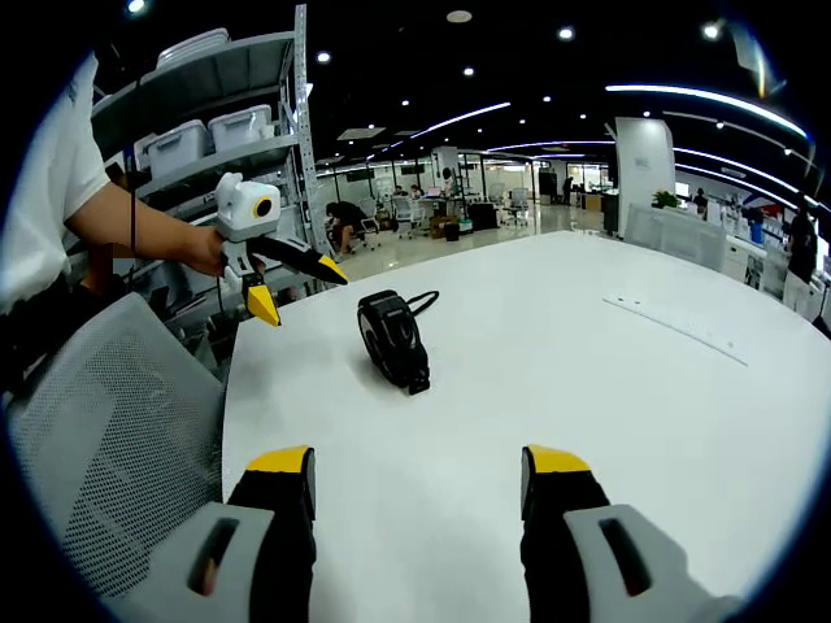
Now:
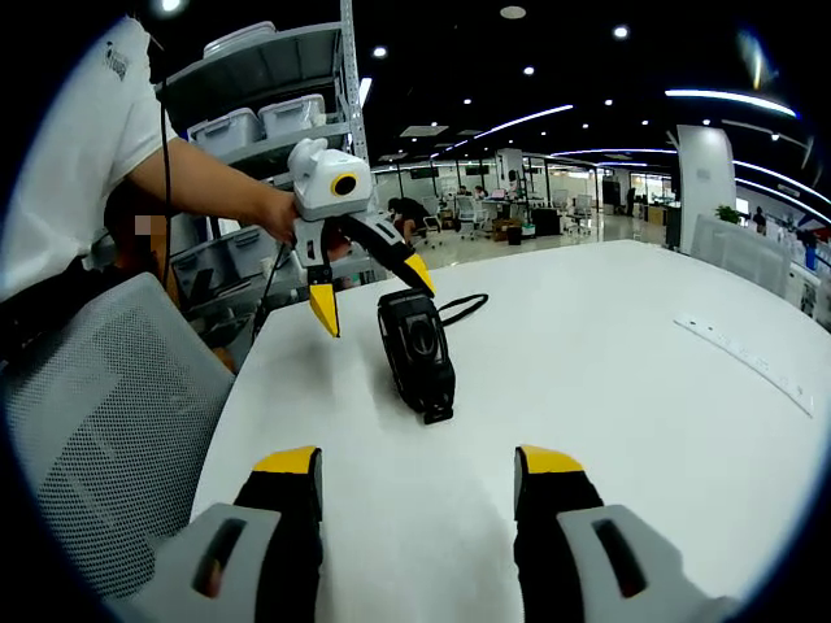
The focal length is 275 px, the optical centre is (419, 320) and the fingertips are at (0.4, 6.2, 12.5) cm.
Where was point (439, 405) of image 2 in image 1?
[419, 378]
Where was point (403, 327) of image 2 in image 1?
[385, 321]
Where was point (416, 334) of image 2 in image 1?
[396, 325]
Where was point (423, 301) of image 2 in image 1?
[398, 300]
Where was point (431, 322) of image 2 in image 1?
[407, 315]
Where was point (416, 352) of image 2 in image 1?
[397, 339]
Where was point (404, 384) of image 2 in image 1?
[389, 366]
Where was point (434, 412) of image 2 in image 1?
[415, 384]
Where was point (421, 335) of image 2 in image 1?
[401, 325]
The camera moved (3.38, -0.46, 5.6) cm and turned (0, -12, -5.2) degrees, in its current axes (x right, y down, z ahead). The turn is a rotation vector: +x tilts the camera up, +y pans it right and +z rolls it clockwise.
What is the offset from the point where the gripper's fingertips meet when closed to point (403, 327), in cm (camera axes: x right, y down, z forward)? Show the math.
Same point in image 1: (385, 321)
Lens distortion: small
Without the rotation = (385, 321) rotated by (0, 12, 5.2) degrees = (443, 321)
Disparity in x = 443 - 403 = 40 px
Pixels from centre = 443 - 419 = 24 px
Depth = (focal length * move right - pixels from centre * move ahead) / disparity = (275 * 3.38 - 24 * 5.6) / 40 = (929.5 - 134.4) / 40 = 795.1 / 40 = 19.9 cm
Right of the camera = (x - centre x) * depth / focal length = (403 - 419) * 19.9 / 275 = -1.2 cm
Down from the camera = (y - centre y) * depth / focal length = (327 - 320) * 19.9 / 275 = 0.5 cm
From the fingertips = (right, down, depth) - fingertips = (-1.2, 0.5, 19.9) - (0.4, 6.2, 12.5) = (-1.6, -5.7, 7.4) cm
If I closed now, would that point be between the fingertips? no
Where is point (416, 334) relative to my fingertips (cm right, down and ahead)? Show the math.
Same point in image 1: (396, 325)
Lens distortion: small
Without the rotation = (396, 325) rotated by (0, 12, 5.2) degrees = (453, 326)
Disparity in x = 453 - 416 = 37 px
Pixels from centre = 453 - 419 = 34 px
Depth = (focal length * move right - pixels from centre * move ahead) / disparity = (275 * 3.38 - 34 * 5.6) / 37 = (929.5 - 190.4) / 37 = 739.1 / 37 = 20.0 cm
Right of the camera = (x - centre x) * depth / focal length = (416 - 419) * 20.0 / 275 = -0.2 cm
Down from the camera = (y - centre y) * depth / focal length = (334 - 320) * 20.0 / 275 = 1.0 cm
From the fingertips = (right, down, depth) - fingertips = (-0.2, 1.0, 20.0) - (0.4, 6.2, 12.5) = (-0.6, -5.2, 7.5) cm
If I closed now, would that point be between the fingertips? no
